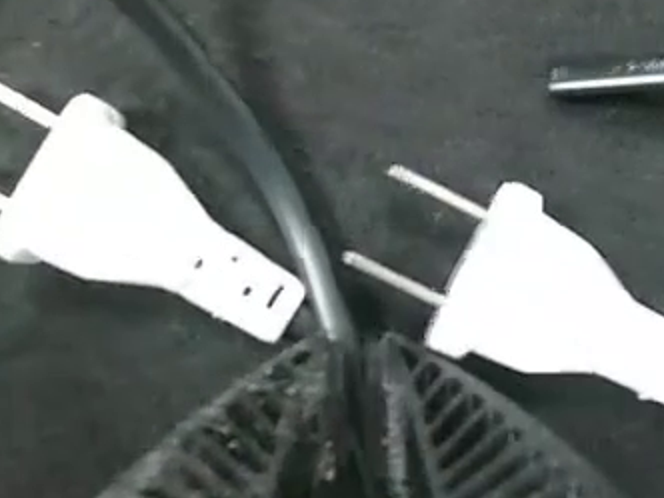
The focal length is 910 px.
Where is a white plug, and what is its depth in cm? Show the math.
Location: (101, 209)
Edge pixels: (91, 278), (134, 139)
Apparent span = √((134 - 91)² + (278 - 139)²) = 145 px
True span ≈ 1.9 cm
Distance = focal length × true span / apparent span = 910 × 1.9 / 145 = 11.9 cm
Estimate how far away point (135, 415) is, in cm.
12.8
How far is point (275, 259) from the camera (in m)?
0.13
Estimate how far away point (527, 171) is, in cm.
12.6
